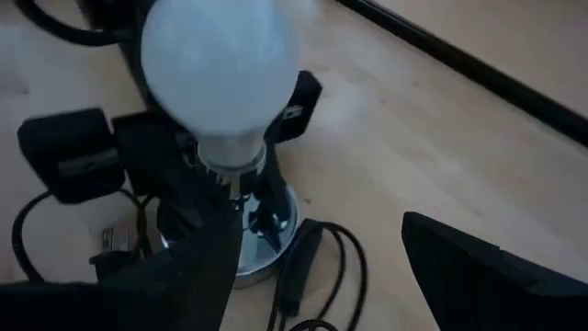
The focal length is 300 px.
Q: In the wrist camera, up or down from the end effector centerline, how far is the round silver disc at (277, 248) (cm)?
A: Move 6.6 cm down.
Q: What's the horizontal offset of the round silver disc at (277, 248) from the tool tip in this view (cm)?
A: Approximately 2.3 cm left.
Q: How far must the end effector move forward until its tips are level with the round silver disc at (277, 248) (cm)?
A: 7.2 cm more.
